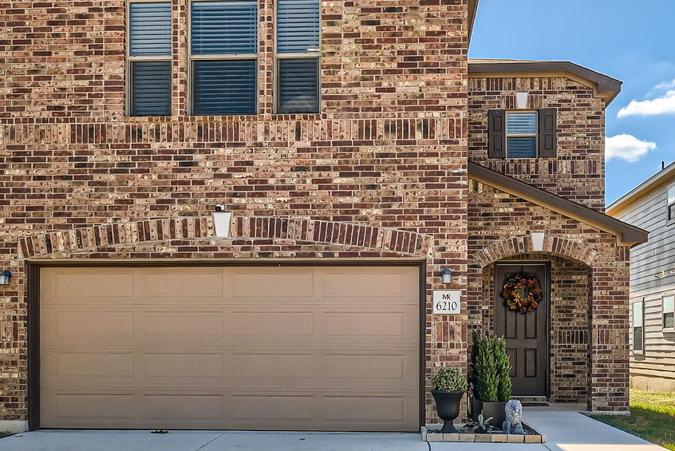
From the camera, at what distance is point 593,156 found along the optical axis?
1361 cm

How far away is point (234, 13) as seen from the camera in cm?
1010

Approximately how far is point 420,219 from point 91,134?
412 centimetres

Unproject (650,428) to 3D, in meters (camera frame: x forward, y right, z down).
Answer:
(10.55, 4.06, 2.63)

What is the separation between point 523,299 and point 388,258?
403 cm

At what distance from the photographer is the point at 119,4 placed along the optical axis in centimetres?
1016

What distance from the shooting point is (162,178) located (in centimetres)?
996

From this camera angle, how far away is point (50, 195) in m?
10.1

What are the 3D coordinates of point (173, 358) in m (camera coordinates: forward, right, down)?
(10.06, -1.97, 1.61)

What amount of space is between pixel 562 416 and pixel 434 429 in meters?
2.94

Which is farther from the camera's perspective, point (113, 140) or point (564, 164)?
point (564, 164)

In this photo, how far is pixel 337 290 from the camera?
9.89 metres

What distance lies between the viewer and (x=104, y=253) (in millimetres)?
10059

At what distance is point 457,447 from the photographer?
8.83 m

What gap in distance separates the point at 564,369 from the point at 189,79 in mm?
7183

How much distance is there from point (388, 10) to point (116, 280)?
4662 mm

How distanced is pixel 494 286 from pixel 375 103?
4646 mm

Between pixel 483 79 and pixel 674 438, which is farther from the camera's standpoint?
pixel 483 79

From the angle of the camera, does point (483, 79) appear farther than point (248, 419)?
Yes

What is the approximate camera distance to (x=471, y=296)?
1267 centimetres

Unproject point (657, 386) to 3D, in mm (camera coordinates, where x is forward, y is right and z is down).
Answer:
(20569, 8090, 4077)
